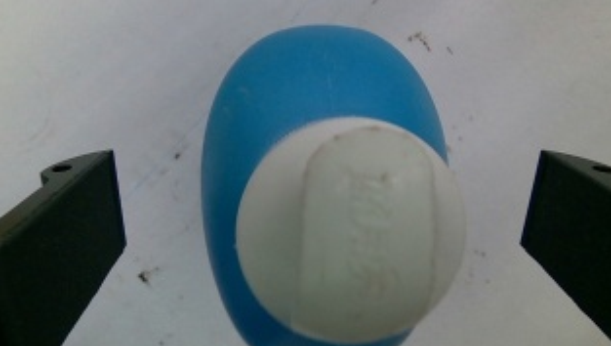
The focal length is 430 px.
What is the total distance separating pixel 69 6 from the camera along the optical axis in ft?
0.74

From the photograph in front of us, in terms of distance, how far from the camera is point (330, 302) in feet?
0.17

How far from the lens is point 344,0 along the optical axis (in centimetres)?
23.7

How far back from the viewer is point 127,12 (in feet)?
0.75

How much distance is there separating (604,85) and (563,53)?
0.104 feet

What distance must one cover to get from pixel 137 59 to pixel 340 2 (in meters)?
0.12

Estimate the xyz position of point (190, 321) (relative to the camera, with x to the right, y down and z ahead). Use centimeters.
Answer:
(-7.0, 9.0, 25.7)

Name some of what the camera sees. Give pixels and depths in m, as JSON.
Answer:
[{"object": "white cap", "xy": [348, 231], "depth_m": 0.050}]

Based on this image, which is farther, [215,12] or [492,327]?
[492,327]

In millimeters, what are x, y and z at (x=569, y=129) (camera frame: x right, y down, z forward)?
(156, -26, 257)

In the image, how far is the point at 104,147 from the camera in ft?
0.78

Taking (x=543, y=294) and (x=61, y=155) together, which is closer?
(x=61, y=155)

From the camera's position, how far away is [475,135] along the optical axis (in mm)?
253

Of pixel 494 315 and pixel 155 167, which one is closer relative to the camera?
pixel 155 167

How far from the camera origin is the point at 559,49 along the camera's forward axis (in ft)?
0.82

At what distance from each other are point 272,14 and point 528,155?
17.2 centimetres

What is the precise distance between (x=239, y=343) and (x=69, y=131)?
16.1 cm

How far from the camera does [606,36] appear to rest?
0.826 feet
